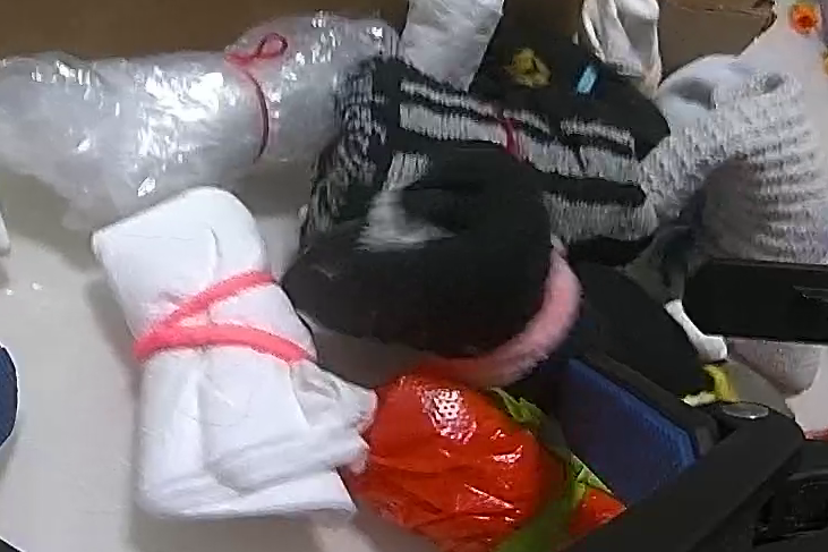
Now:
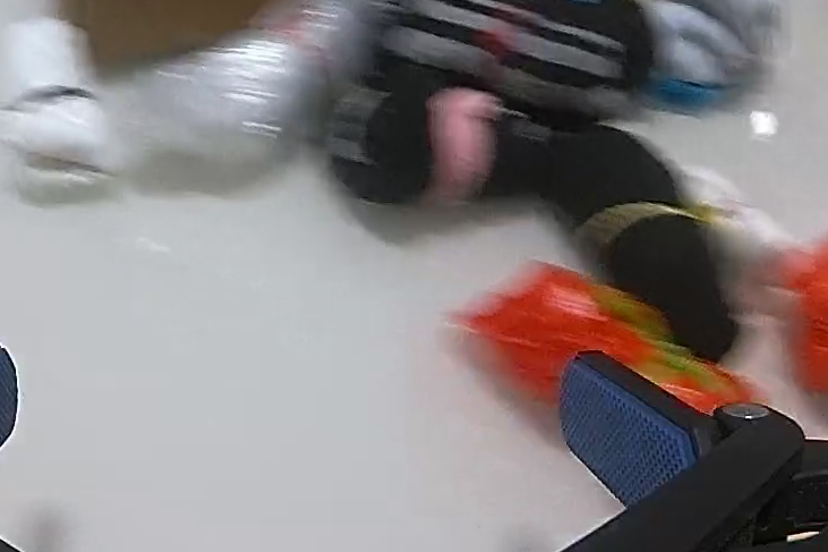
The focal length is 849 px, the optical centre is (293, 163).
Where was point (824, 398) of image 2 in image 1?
out of view
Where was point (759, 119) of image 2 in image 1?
hidden
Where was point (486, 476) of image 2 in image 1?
out of view
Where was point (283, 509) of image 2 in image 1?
out of view
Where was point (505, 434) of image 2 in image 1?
out of view
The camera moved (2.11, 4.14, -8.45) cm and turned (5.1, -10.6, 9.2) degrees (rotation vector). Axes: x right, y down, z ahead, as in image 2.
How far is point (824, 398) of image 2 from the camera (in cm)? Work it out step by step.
In image 1: out of view, so can't triangulate
Depth ~ 21.2 cm
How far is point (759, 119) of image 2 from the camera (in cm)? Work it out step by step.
In image 1: hidden, so can't triangulate
Depth ~ 32.1 cm
